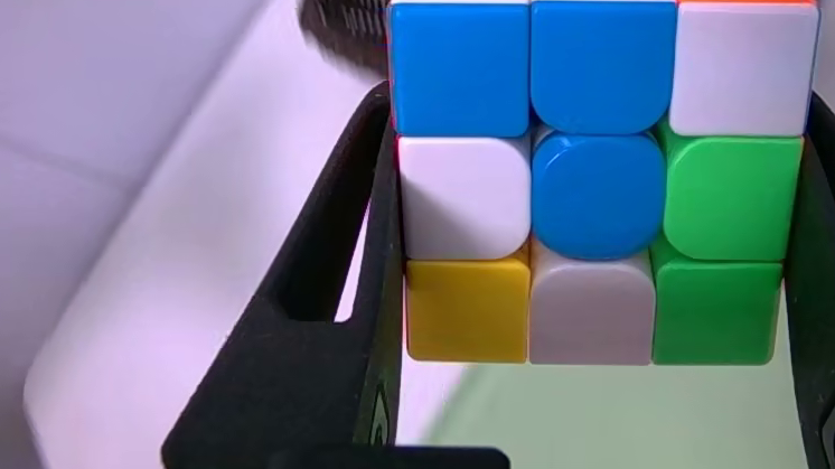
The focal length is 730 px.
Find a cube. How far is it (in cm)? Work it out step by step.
Location: (599, 158)
Edge pixels: (532, 194), (662, 199)
Size in pixels = √((662 - 532)² + (199 - 194)²) = 130 px
True size ≈ 2.1 cm
Distance = focal length × true size / size in pixels = 730 × 2.1 / 130 = 11.8 cm
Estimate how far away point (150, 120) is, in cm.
65.3
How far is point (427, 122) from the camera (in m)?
0.112
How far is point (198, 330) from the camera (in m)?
0.529
